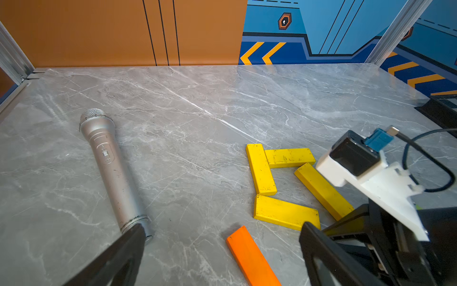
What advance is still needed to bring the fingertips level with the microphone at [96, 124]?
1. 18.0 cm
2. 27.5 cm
1. 18.0 cm

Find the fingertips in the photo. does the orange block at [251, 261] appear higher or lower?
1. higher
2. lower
2. lower

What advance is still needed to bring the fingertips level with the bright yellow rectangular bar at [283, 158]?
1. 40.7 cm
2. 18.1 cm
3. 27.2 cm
2. 18.1 cm

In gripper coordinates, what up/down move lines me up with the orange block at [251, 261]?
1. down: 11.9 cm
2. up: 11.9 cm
1. down: 11.9 cm

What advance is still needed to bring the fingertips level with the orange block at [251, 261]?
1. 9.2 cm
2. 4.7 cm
2. 4.7 cm

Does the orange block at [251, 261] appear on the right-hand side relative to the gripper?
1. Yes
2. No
1. Yes

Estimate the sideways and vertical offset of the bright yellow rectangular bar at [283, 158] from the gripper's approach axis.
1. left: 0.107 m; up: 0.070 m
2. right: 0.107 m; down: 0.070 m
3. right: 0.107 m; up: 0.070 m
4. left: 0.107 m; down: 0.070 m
2. right: 0.107 m; down: 0.070 m

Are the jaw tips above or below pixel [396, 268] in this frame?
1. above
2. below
1. above

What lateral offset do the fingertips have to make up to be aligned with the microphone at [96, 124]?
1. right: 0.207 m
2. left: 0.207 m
2. left: 0.207 m

